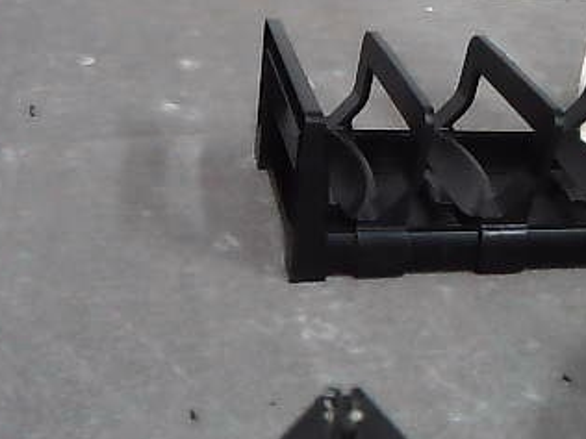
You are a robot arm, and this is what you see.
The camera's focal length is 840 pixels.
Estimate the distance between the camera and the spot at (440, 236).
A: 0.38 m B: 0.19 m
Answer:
A
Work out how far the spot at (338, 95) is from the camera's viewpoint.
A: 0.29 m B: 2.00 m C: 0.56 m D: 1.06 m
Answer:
C
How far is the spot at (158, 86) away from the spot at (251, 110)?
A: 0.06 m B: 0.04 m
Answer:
A
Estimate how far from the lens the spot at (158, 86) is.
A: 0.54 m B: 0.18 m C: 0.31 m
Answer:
A
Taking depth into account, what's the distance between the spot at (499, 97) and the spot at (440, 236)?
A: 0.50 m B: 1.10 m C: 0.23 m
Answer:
C
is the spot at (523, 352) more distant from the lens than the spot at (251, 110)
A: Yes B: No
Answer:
B
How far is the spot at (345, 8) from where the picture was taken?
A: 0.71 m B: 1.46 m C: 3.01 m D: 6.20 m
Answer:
A
